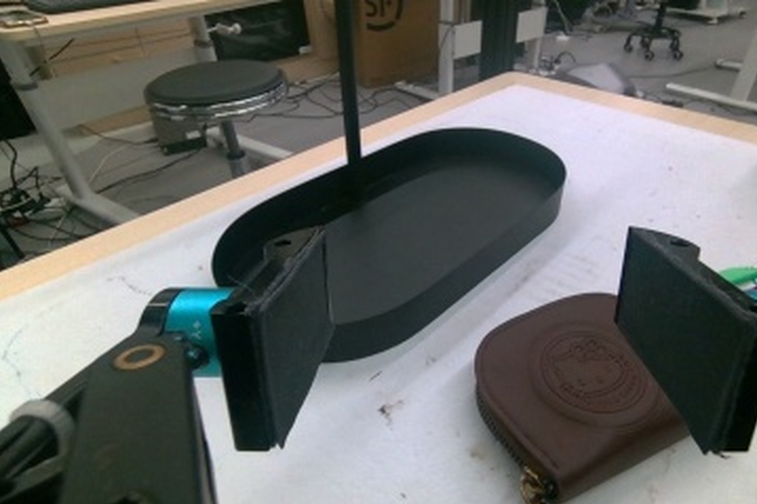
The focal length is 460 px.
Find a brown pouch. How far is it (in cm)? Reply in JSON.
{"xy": [578, 414], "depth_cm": 20.1}
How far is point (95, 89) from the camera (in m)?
1.410
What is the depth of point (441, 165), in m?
0.440
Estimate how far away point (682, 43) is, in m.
3.332
